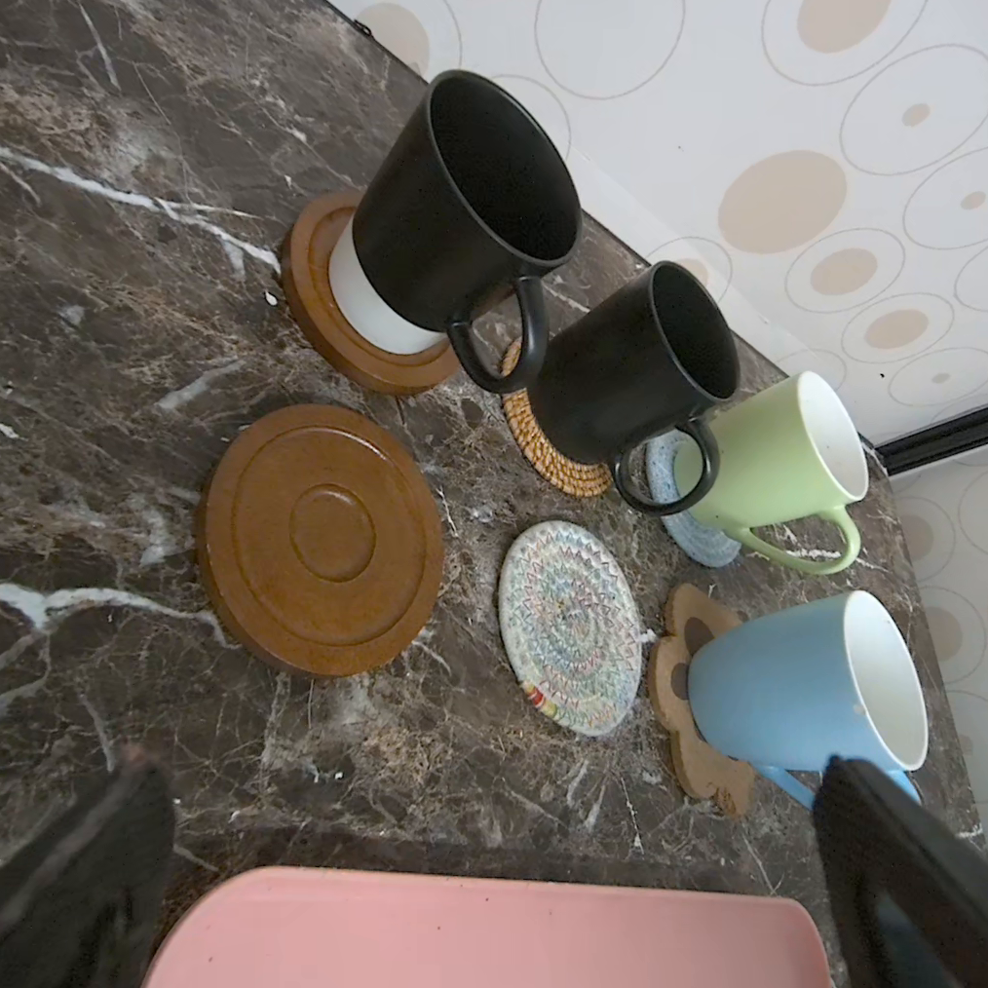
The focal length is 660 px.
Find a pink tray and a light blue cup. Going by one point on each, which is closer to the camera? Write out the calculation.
Pink tray: at (319, 940), depth ≈ 22.6 cm
Light blue cup: at (806, 684), depth ≈ 33.1 cm
Depths: 22.6 < 33.1
Answer: pink tray
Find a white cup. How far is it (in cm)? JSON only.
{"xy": [370, 315], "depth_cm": 31.3}
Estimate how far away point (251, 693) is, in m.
0.244
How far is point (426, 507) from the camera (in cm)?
31.3
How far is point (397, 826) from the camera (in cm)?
26.1
